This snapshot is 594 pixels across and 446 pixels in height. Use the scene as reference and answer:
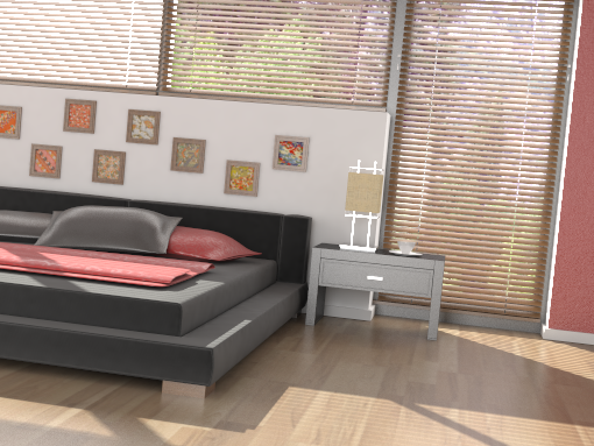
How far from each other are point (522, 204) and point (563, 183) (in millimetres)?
298

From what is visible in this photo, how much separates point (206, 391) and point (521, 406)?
1254 millimetres

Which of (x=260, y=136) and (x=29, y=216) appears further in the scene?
(x=260, y=136)

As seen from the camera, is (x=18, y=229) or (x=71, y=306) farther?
(x=18, y=229)

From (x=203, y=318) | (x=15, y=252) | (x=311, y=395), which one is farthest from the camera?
(x=15, y=252)

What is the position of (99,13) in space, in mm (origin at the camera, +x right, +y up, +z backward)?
(-1247, 1326, -6451)

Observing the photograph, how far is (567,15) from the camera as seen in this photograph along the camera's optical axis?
6092 millimetres

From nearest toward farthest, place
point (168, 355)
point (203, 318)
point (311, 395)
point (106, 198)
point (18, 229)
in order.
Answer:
point (168, 355), point (311, 395), point (203, 318), point (18, 229), point (106, 198)

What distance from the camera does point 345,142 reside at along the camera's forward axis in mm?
5992

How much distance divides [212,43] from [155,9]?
415 mm

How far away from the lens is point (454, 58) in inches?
245

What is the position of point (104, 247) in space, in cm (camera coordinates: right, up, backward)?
(-101, -13, -534)

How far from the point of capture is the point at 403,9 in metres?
6.22

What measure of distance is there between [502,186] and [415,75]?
83 cm

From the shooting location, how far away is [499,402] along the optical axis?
4.13 meters

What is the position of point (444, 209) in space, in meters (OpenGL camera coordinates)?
(0.87, 0.08, -6.21)

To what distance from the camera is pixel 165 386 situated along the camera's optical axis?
369 centimetres

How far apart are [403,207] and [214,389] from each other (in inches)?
105

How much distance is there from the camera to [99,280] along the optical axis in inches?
163

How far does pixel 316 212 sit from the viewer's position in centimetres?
603

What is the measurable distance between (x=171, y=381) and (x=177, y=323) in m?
0.24

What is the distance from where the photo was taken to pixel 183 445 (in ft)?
10.0
